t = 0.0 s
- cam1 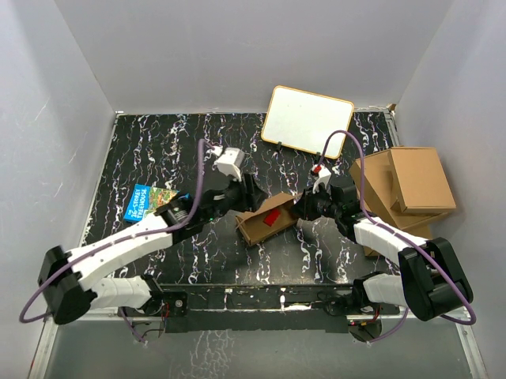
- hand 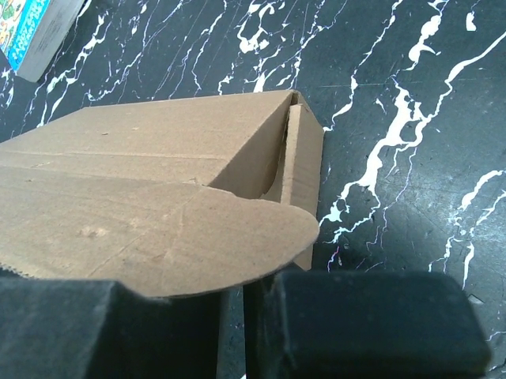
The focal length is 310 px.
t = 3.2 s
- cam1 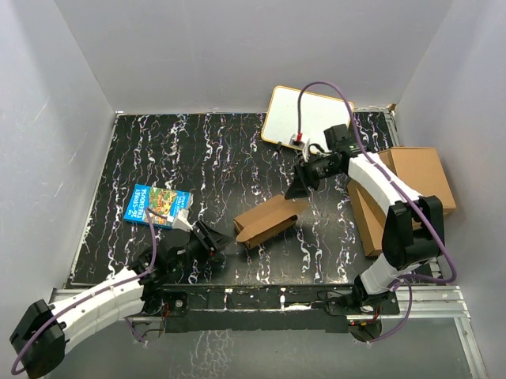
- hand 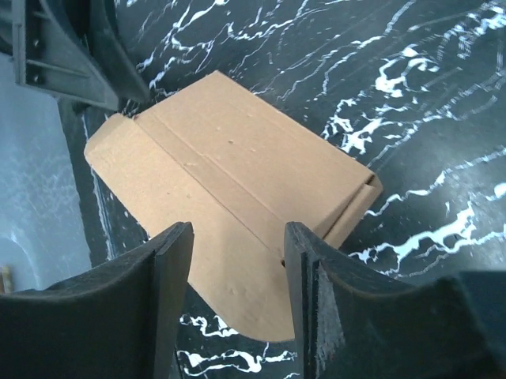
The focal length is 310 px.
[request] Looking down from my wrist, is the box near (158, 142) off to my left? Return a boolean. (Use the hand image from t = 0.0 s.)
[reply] true
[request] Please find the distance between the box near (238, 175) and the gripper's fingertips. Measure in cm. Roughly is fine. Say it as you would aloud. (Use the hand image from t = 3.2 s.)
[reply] seven centimetres
